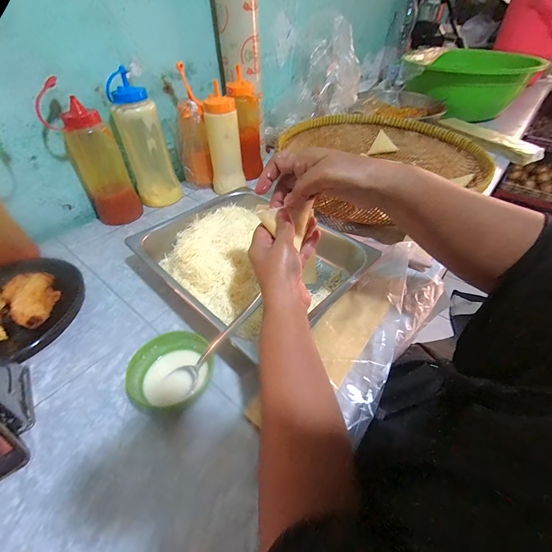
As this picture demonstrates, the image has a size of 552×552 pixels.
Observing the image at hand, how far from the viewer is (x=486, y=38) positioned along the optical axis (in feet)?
5.123

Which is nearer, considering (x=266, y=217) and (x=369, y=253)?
(x=266, y=217)

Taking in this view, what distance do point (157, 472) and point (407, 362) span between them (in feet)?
1.067

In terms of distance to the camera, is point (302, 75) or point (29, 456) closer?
point (29, 456)

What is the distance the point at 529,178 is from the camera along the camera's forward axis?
1750 millimetres

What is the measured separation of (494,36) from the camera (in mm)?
1536

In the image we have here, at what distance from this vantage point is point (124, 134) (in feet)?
1.857

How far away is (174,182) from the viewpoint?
0.658 meters

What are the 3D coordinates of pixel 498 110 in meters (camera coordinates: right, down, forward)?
(0.792, -0.589, 1.052)

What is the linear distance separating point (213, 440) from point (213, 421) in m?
0.020

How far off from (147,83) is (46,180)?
0.901ft

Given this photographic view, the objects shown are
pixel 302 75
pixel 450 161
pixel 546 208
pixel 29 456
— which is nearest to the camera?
pixel 29 456

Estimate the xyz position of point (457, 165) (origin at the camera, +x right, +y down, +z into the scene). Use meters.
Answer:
(0.408, -0.249, 0.665)

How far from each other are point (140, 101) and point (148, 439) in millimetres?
562

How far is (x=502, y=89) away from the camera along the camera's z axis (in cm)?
93.5

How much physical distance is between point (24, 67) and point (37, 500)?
587 mm

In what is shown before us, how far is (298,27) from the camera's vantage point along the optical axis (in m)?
0.842

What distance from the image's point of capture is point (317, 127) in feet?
2.491

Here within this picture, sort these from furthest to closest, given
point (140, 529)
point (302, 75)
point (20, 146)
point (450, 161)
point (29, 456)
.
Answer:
1. point (302, 75)
2. point (450, 161)
3. point (20, 146)
4. point (29, 456)
5. point (140, 529)

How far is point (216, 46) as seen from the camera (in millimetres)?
665

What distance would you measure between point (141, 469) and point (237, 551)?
0.386ft

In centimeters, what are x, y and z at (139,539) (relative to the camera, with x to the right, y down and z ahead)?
(-11.8, 22.8, 25.6)

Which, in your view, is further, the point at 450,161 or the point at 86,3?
the point at 450,161
